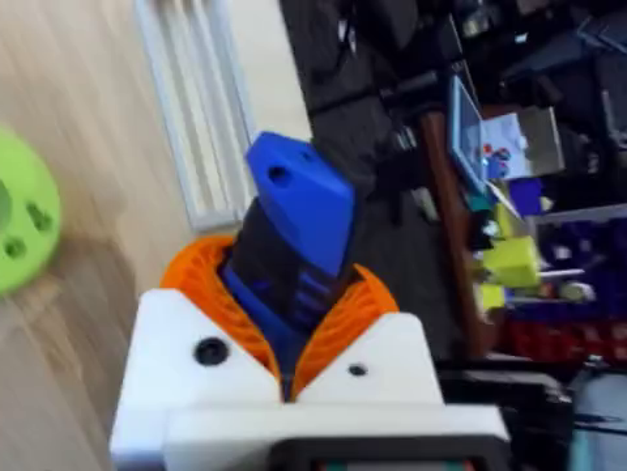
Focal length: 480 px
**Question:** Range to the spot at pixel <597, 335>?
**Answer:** About 325.6 cm

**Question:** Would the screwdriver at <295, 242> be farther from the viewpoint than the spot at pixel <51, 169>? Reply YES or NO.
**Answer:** NO

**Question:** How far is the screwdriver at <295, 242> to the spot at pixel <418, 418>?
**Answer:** About 6.0 cm

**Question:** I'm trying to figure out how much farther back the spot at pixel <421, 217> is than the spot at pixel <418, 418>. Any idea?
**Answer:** About 316.8 cm

